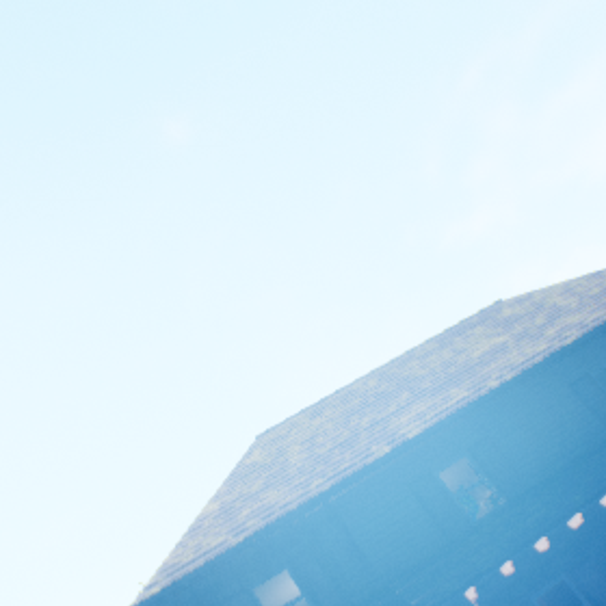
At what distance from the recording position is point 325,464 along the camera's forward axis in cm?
1680

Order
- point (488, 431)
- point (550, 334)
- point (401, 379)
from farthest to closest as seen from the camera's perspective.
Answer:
point (401, 379), point (550, 334), point (488, 431)

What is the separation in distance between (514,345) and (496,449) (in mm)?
4220

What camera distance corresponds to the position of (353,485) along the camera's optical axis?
50.7ft

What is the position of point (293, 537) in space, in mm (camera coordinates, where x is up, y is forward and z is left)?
(-5322, 14817, 200)

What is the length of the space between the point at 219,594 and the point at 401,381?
29.6 ft

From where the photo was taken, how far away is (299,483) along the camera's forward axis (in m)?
16.3

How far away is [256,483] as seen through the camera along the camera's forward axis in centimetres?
1763

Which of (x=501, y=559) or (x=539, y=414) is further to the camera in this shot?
(x=539, y=414)

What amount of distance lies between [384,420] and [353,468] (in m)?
2.60

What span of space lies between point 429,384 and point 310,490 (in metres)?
5.45

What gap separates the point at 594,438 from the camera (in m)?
16.2

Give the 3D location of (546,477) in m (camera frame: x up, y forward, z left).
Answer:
(-4.17, 15.65, -5.76)

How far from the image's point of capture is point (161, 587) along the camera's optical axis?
1397cm

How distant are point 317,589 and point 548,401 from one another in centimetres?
743

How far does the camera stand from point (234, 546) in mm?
14485

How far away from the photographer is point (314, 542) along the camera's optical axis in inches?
581

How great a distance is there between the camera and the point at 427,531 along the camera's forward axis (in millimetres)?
14880

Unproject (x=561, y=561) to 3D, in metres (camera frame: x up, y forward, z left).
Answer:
(-5.79, 14.43, -5.77)

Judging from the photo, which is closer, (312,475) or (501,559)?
(501,559)

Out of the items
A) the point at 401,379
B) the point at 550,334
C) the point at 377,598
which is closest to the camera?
the point at 377,598

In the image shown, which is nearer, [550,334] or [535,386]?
[535,386]

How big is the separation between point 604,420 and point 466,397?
339 centimetres
